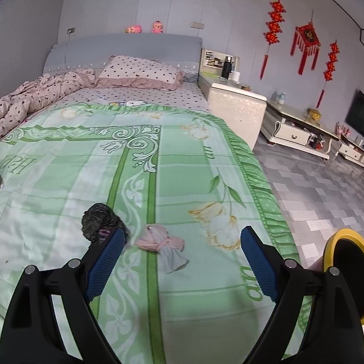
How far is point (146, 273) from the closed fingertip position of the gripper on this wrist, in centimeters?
15.0

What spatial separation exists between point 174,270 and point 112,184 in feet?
0.76

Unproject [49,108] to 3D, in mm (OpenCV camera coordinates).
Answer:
(-898, -501, 827)

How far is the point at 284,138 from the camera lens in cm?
178.4

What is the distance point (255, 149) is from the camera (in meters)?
1.72

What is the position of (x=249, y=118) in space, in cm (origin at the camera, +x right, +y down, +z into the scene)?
(51.1, -48.0, 116.3)

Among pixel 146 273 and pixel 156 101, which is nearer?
pixel 146 273

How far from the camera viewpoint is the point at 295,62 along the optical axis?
5.401ft

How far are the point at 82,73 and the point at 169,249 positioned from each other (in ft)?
5.89

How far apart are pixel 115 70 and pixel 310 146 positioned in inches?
103.61

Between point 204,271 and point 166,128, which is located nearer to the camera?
point 204,271

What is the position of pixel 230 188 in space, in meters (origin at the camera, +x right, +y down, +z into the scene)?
(0.110, 0.013, 0.376)

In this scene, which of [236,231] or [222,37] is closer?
[236,231]

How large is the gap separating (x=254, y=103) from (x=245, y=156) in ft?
2.81

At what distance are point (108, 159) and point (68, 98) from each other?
101.5 cm

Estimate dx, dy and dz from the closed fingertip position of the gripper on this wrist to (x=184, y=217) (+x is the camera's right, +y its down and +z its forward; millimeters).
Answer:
(4, 31, 184)

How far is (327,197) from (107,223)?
1.92 metres

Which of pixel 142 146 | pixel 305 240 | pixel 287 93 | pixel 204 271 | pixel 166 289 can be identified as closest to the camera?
pixel 166 289

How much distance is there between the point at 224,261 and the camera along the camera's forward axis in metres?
0.25

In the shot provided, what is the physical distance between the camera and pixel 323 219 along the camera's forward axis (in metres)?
1.05

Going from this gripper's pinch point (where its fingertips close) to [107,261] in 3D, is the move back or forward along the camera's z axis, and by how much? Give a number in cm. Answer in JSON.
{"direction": "back", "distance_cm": 4.6}

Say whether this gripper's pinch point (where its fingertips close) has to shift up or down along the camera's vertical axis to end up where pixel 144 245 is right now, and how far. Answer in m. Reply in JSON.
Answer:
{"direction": "down", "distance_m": 0.062}

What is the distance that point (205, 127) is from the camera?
58.3 cm

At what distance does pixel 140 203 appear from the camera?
33.5cm

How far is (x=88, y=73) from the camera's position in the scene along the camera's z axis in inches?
49.03

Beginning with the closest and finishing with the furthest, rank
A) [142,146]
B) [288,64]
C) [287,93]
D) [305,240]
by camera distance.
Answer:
[142,146], [305,240], [288,64], [287,93]

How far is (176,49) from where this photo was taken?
148.4 centimetres
